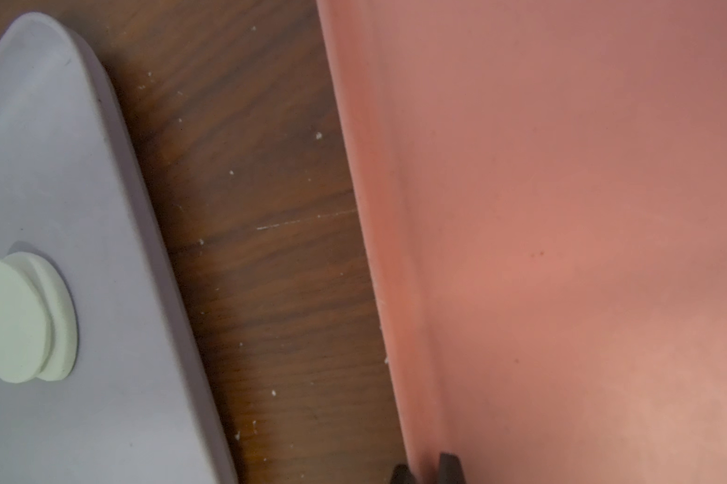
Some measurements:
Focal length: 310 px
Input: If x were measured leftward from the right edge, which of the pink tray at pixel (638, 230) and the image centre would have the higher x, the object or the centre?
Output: the centre
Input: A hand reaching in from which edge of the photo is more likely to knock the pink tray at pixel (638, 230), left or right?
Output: right
